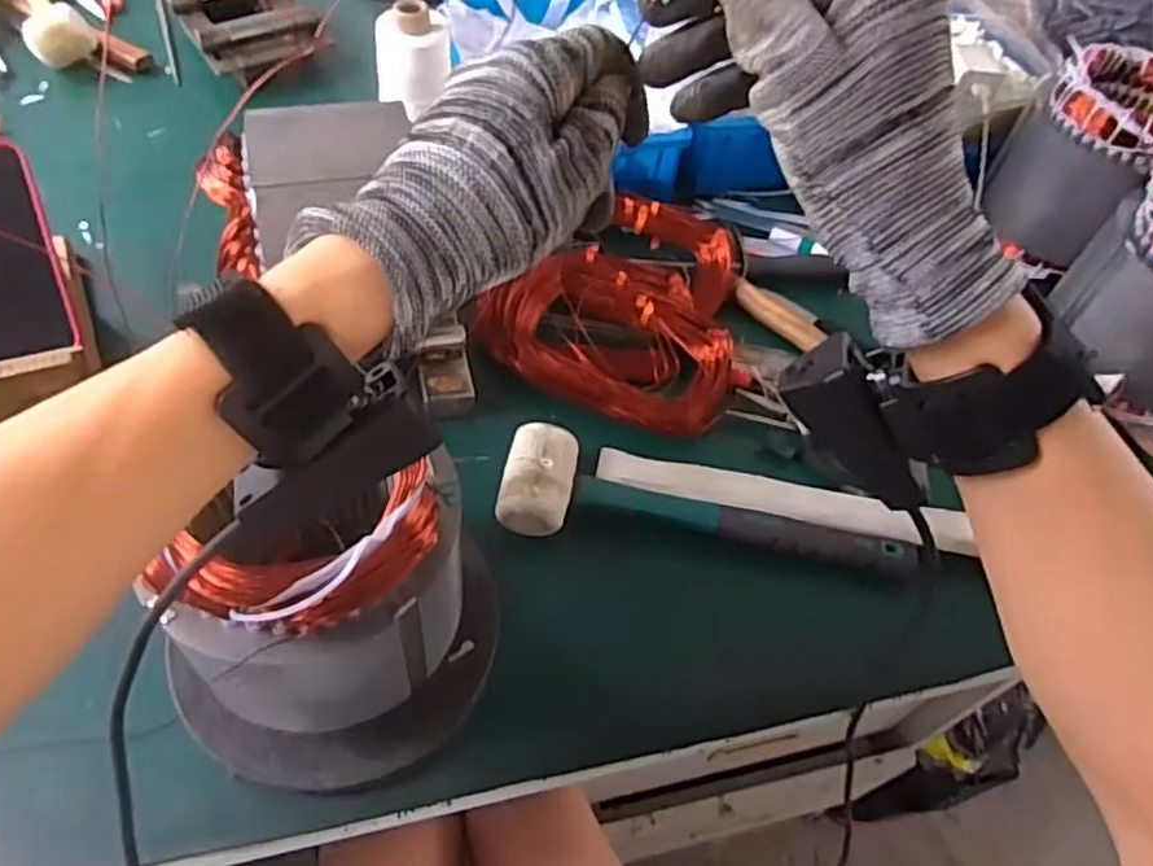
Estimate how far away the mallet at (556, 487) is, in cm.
55.3
